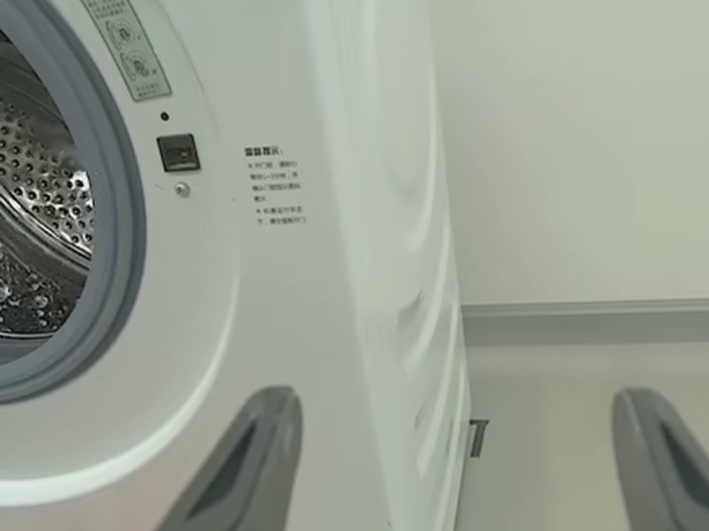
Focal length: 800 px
> Give an estimate of the distance between point x=135, y=138 and point x=421, y=164.
[a] 530 millimeters
[b] 337 millimeters
b
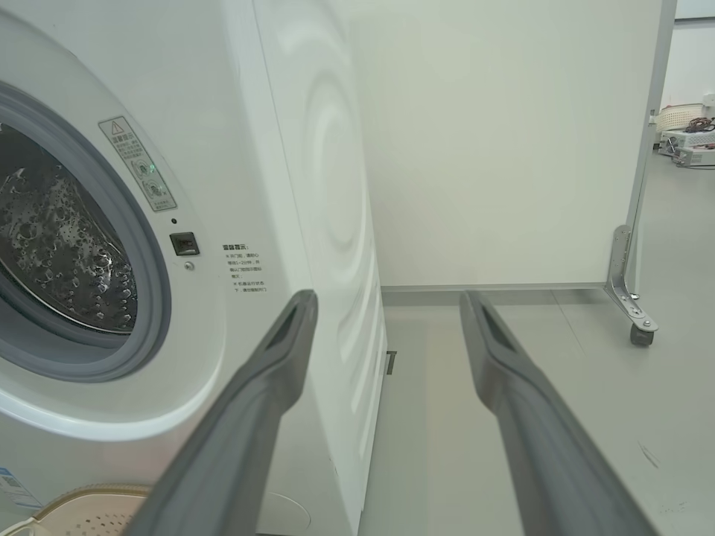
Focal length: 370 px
> Give an estimate of the distance between the white washing machine at x=315, y=149 and point x=549, y=225.
[a] 724 millimeters
[b] 402 millimeters
[c] 223 millimeters
a
